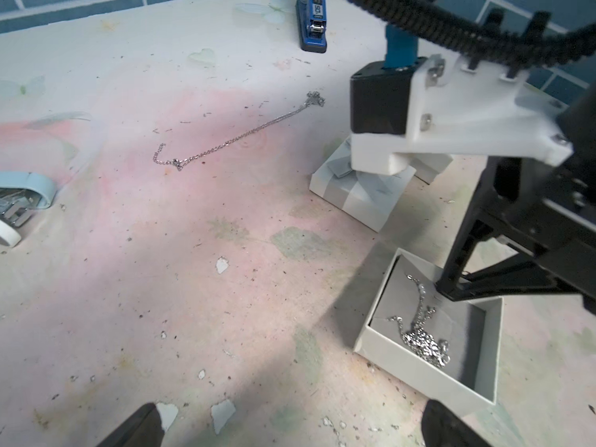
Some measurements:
The side-to-side move that centers the gripper on the white lift-off lid jewelry box located at <468, 396> is 10.2 centimeters to the right.
